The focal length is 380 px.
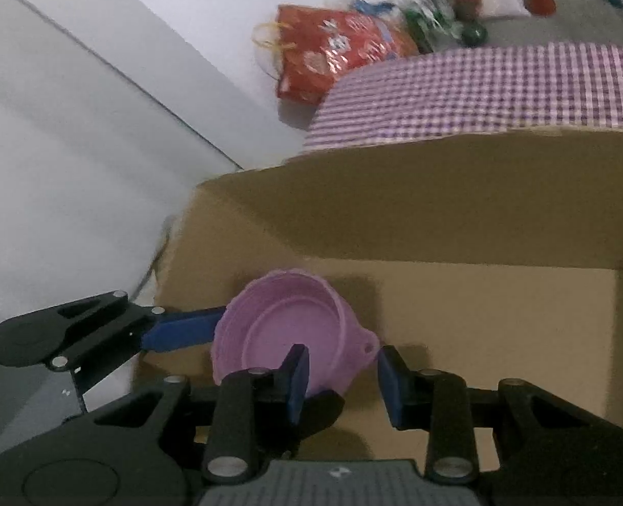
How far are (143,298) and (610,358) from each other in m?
1.142

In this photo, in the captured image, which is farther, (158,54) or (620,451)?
(158,54)

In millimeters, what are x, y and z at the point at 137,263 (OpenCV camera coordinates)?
(-513, 27, 1049)

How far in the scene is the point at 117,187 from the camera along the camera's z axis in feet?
3.141

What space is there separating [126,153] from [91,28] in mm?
372

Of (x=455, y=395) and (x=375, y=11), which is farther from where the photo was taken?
(x=375, y=11)

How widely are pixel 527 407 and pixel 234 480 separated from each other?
63mm

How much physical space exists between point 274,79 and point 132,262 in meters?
0.643

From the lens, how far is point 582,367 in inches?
7.10

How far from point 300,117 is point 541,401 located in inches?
39.67

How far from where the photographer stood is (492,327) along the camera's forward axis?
224 millimetres

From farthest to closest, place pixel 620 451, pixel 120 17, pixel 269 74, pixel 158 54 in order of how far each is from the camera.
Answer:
pixel 269 74, pixel 158 54, pixel 120 17, pixel 620 451

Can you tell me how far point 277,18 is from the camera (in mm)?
895

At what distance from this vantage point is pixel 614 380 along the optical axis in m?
0.165

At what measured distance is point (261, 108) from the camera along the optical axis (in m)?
0.891

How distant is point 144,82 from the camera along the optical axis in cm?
85.0

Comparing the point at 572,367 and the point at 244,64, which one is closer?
the point at 572,367

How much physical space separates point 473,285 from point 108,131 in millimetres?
991

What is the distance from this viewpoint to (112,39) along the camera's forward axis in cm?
70.8

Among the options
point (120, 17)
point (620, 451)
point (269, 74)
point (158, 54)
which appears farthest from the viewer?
point (269, 74)

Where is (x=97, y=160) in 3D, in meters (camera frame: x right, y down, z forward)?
(-0.576, -0.250, 0.894)

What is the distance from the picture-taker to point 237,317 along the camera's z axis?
7.62 inches

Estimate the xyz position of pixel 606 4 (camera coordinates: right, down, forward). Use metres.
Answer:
(0.811, -0.736, 0.668)
